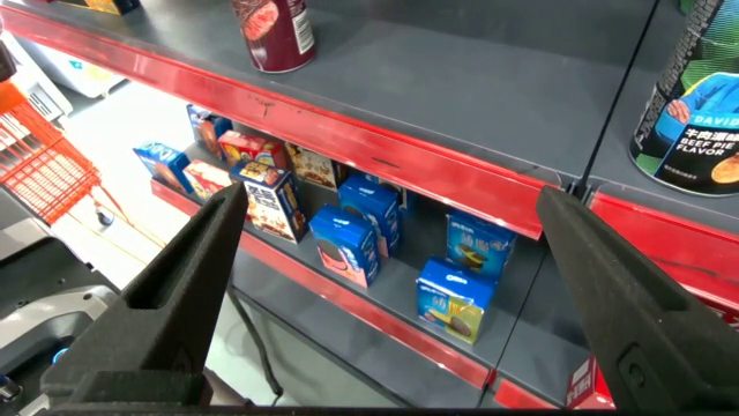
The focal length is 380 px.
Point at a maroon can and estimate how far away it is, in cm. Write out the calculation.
Location: (273, 19)
Edge pixels: (246, 39), (309, 23)
Size in the image = √((309 - 246)² + (39 - 23)²) = 65 px
Physical size ≈ 6.0 cm
Distance = focal length · physical size / size in the image = 380 · 6.0 / 65 = 35.1 cm
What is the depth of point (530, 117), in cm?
28.6
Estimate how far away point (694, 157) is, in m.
0.21
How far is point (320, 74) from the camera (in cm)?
35.6
